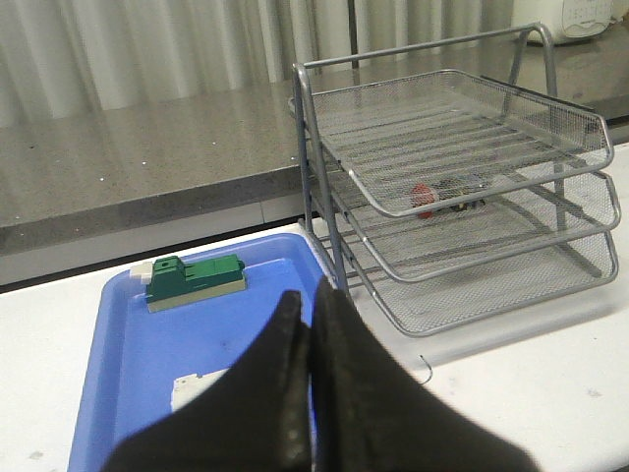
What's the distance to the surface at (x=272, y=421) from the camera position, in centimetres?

6.6 cm.

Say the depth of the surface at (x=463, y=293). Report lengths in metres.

It's 0.547 m away.

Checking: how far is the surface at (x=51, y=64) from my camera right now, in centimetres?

Its depth is about 115.4 cm.

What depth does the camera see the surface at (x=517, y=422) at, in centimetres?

39.8 cm or so.

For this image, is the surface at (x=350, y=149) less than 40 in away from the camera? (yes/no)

yes

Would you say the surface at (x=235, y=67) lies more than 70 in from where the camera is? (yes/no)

no

